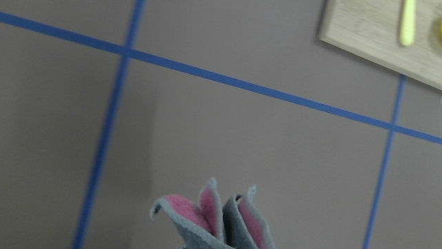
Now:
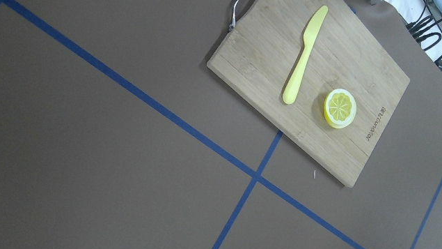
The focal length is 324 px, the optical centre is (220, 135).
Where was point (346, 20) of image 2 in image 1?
out of view
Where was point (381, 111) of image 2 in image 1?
out of view
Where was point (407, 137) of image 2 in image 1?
out of view
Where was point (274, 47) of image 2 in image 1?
out of view
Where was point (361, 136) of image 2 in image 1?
out of view
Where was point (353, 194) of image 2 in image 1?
out of view
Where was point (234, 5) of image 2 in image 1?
out of view
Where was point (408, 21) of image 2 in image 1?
out of view
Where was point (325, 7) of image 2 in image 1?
out of view
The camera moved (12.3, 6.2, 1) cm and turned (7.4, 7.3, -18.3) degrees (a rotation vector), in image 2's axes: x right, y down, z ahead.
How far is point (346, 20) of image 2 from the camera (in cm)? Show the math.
Match in image 1: out of view, so can't triangulate
Depth by eye ≈ 54.4 cm
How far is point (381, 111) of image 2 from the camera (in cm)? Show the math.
Match in image 1: out of view, so can't triangulate
Depth by eye ≈ 58.6 cm
